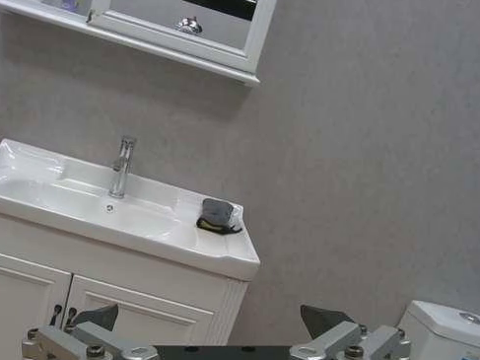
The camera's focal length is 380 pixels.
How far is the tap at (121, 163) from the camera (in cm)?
114.6
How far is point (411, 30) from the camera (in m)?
1.099
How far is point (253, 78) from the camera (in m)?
1.038
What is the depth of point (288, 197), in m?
1.236
